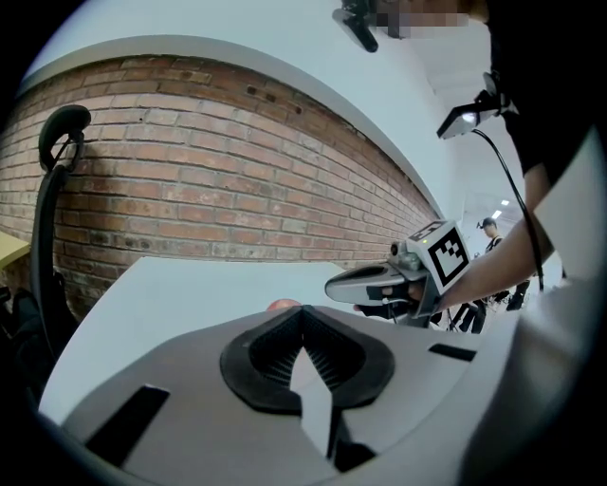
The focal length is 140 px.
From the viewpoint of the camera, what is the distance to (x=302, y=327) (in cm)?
10.0

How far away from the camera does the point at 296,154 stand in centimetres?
50.6

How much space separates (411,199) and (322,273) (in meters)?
1.180

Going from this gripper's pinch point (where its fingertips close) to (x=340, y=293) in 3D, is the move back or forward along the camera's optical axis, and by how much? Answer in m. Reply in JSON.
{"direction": "forward", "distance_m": 0.069}

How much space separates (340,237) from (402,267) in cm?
58.6

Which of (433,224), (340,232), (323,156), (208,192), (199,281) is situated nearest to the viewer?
(433,224)

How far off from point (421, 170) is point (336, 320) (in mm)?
1291

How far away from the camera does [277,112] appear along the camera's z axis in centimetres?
41.9

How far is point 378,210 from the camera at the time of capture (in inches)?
34.20

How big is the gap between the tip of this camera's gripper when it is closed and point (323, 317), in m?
0.024

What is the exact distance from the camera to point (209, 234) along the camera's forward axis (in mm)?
430

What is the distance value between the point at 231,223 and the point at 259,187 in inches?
6.22

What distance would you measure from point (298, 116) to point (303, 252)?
22.65 inches

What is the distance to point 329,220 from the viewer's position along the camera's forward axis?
0.672m

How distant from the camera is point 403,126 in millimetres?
607

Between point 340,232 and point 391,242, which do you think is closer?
point 340,232

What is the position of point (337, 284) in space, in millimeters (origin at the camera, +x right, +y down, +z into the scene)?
(45, 57, 182)

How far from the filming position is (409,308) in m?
0.151

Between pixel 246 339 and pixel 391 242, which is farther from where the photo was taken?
pixel 391 242

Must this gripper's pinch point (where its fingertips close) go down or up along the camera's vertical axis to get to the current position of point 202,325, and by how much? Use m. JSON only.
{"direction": "down", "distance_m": 0.103}

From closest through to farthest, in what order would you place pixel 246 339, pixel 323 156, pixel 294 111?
pixel 246 339
pixel 294 111
pixel 323 156

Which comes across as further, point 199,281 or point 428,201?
point 428,201

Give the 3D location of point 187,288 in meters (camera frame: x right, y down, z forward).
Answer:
(-0.285, 0.116, 0.286)

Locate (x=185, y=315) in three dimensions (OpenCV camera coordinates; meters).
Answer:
(-0.228, 0.145, 0.212)

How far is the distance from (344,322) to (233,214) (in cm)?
48.0

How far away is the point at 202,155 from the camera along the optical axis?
1.160ft

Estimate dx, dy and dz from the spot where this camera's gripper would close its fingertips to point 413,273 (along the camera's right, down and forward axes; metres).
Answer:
(0.116, -0.016, 0.025)
